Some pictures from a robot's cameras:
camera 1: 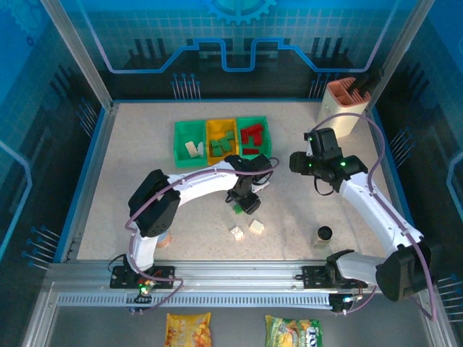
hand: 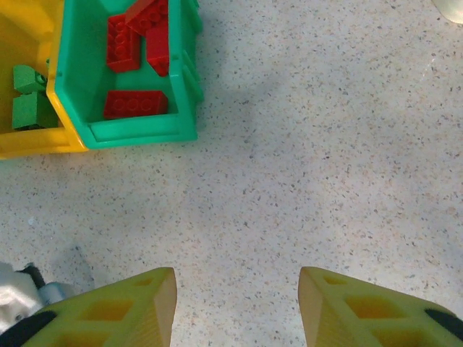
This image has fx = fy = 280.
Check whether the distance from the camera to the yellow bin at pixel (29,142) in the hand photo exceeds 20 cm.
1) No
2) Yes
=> 2
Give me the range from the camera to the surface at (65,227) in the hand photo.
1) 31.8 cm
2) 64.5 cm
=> 1
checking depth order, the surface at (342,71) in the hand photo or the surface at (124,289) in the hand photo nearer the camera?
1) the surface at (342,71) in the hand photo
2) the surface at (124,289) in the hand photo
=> 2
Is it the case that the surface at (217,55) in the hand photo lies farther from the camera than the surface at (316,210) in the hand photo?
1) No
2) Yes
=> 2
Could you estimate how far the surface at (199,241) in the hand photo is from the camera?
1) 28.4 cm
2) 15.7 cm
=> 1
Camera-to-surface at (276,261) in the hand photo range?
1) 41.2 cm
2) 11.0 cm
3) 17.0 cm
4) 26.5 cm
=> 4
